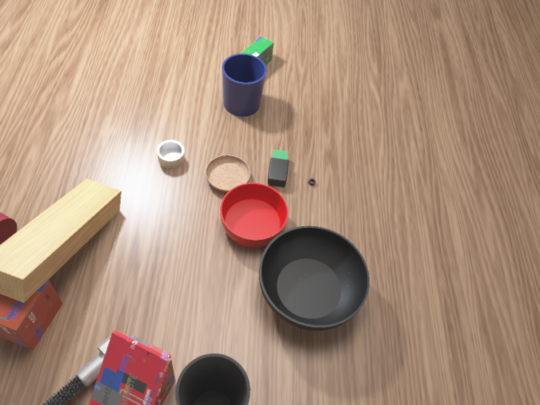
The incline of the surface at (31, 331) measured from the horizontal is 90°.
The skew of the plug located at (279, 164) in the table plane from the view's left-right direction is 84°.
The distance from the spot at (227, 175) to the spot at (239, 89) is 13.3 cm.
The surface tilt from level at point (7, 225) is 90°.
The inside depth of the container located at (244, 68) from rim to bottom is 7.1 cm.
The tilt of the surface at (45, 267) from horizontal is 90°.
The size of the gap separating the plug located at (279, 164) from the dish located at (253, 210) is 2.5 cm.
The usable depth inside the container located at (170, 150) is 1.6 cm.
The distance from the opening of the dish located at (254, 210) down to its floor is 2.9 cm.
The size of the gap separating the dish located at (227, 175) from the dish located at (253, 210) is 0.8 cm.
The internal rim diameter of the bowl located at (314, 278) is 13.0 cm.
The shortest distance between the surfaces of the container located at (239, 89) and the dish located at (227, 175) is 9.1 cm.
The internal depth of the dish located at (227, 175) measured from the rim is 1.0 cm.
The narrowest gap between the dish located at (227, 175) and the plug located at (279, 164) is 2.6 cm.
